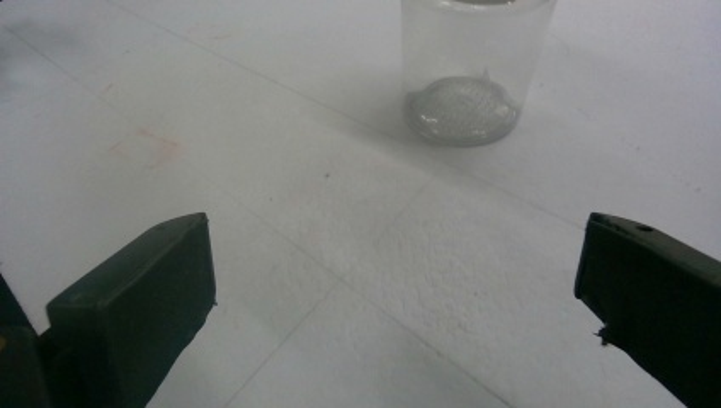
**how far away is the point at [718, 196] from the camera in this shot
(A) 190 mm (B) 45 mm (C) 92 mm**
(A)

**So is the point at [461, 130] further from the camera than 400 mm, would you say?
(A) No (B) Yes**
(A)

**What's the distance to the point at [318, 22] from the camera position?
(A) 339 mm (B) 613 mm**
(A)

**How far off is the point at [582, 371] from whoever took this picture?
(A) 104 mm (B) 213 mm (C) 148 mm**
(C)

